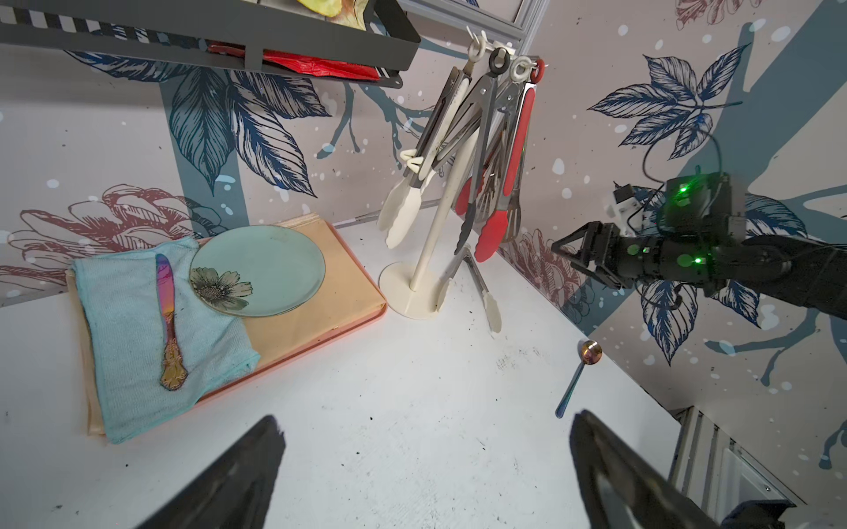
<question>side-to-side offset of the rack near x=77, y=24 from fingertips
In centimetres, please.</question>
<answer>Left: 24.6 cm</answer>
<question>Per the end effector's camera, does it need to go up or down to point at the rack near x=77, y=24?</question>
<answer>Up</answer>
<question>What's the approach-axis offset to the rack near x=77, y=24 from the fingertips? In centimetres, please.</question>
<answer>19.8 cm</answer>
